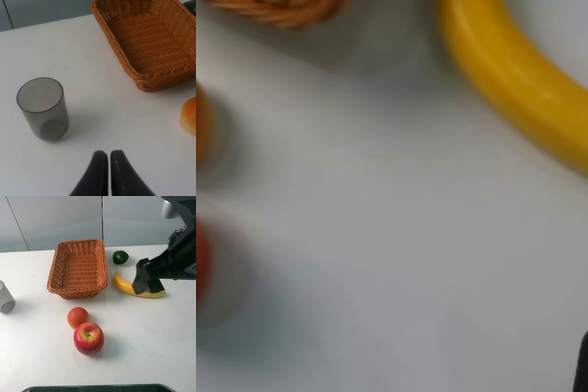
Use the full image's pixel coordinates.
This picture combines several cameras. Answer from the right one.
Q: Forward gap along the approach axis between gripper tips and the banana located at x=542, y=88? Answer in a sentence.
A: The remaining forward travel before the fingers are even with the banana located at x=542, y=88 is 19.3 cm.
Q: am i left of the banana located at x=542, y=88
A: yes
